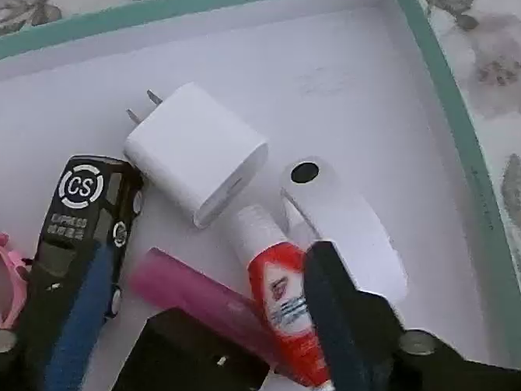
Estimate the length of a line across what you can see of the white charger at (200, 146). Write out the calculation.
Actual span ≈ 4.1 cm
Edge pixels: (159, 189), (234, 112)
Apparent span = sqrt((234 - 159)^2 + (189 - 112)^2) = 107 px
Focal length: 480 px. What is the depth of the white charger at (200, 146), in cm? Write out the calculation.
Depth = focal length * actual span / apparent span = 480 * 4.1 / 107 = 18.4 cm
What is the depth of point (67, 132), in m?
0.223
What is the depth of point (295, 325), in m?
0.144
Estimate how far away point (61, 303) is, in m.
0.088
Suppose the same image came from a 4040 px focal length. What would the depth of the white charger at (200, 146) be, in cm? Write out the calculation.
Depth = focal length * actual span / apparent span = 4040 * 4.1 / 107 = 154.8 cm
